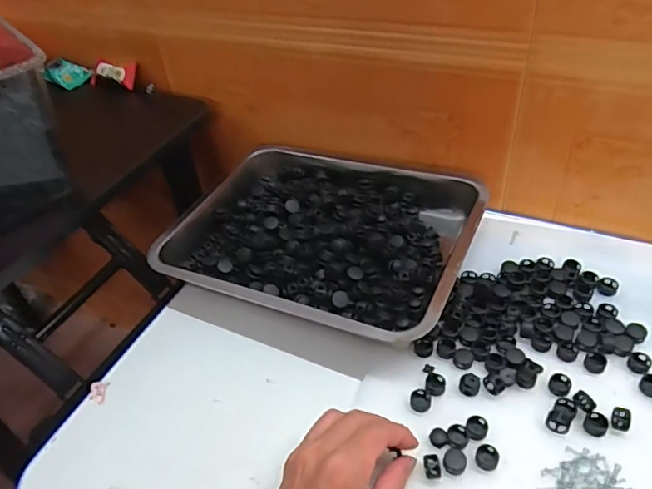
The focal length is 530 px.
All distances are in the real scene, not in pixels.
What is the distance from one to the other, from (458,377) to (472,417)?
4.0 cm

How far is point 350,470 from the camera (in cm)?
33.4

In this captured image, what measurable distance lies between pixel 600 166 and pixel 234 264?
0.389 meters

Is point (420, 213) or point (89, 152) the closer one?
point (420, 213)

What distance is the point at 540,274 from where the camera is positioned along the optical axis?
523 mm

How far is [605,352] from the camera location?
0.457m

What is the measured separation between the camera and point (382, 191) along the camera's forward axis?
63.1 centimetres

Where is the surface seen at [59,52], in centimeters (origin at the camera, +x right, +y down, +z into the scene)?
(-37.6, -27.1, 75.1)

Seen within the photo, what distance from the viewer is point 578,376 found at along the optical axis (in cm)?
44.8

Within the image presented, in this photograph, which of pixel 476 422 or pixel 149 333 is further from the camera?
pixel 149 333

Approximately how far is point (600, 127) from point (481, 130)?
0.371 feet

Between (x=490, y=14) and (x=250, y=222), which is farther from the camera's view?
(x=250, y=222)

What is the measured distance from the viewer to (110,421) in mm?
479

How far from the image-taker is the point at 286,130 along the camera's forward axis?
706mm

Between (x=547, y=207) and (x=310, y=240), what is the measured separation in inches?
10.77

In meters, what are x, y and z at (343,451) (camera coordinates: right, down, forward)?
(0.011, 0.133, 0.341)

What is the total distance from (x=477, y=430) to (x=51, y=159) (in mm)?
469

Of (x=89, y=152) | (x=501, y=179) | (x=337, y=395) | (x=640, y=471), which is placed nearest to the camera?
(x=640, y=471)

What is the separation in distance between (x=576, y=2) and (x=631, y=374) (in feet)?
1.044

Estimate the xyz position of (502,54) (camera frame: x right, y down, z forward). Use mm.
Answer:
(169, -182, 510)

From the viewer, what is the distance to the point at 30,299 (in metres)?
1.456

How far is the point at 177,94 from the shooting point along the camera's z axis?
2.381 feet

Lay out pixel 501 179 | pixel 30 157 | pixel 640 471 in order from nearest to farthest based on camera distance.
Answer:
pixel 640 471, pixel 30 157, pixel 501 179
